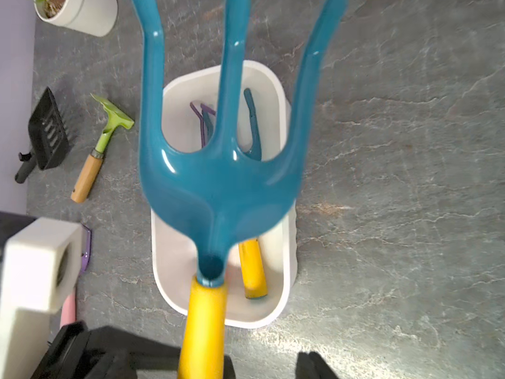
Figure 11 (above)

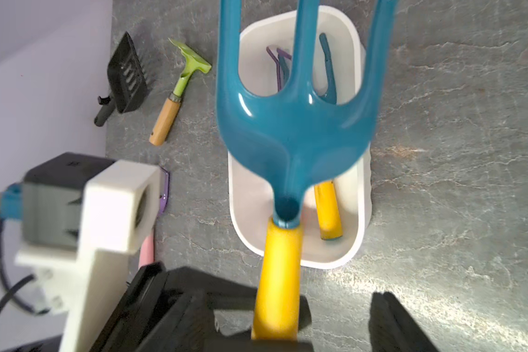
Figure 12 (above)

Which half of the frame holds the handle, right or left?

Left

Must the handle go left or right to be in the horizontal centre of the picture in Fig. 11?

Right

